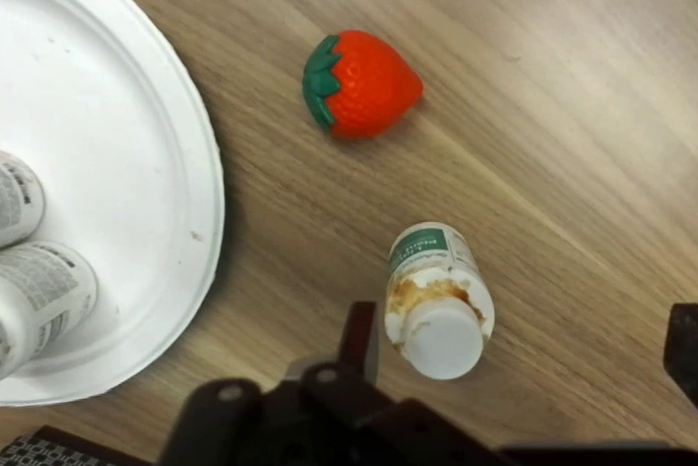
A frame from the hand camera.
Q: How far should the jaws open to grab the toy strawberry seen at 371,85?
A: Approx. 0.043 meters.
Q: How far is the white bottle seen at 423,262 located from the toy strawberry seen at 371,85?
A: Approx. 0.072 meters.
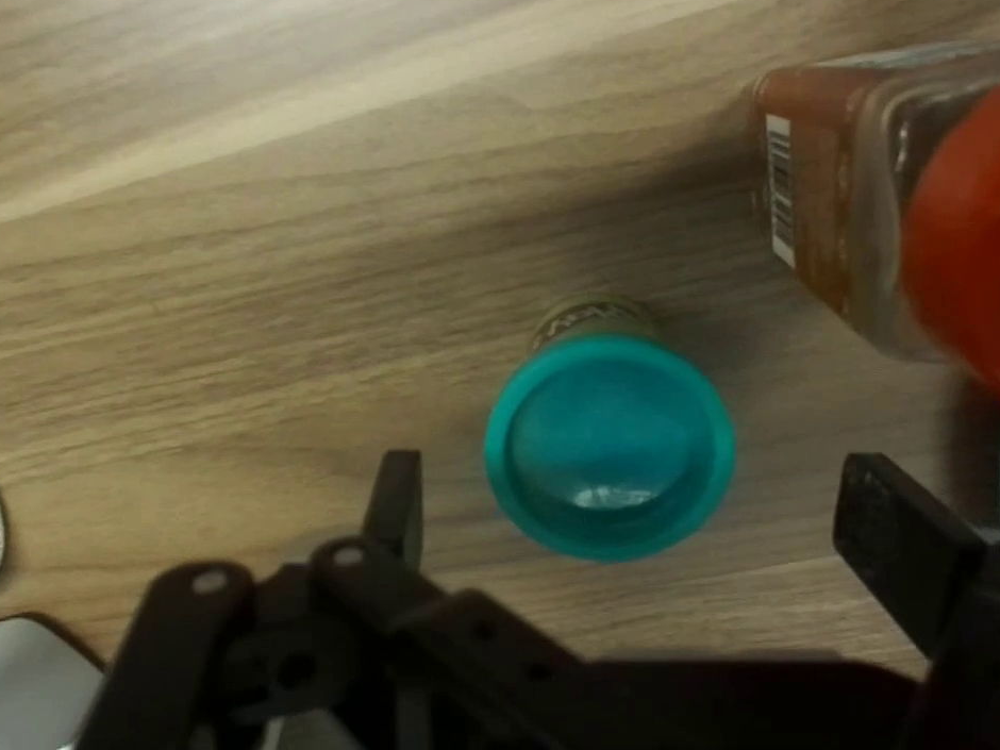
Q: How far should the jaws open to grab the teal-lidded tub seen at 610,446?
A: Approx. 0.050 meters.
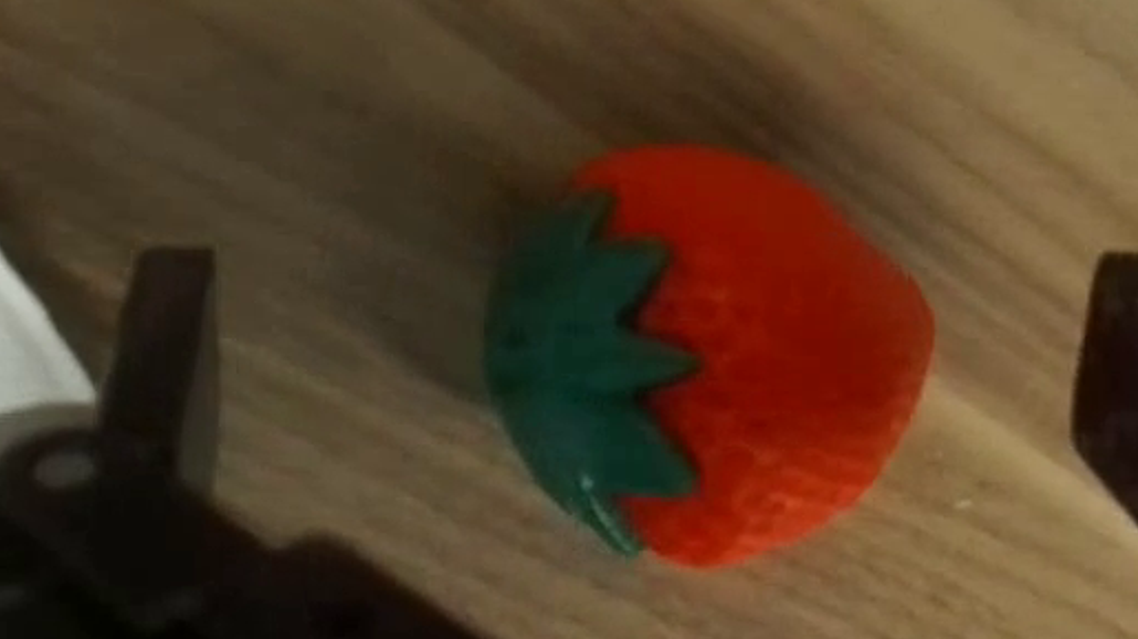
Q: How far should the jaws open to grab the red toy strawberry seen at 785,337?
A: Approx. 0.044 meters.
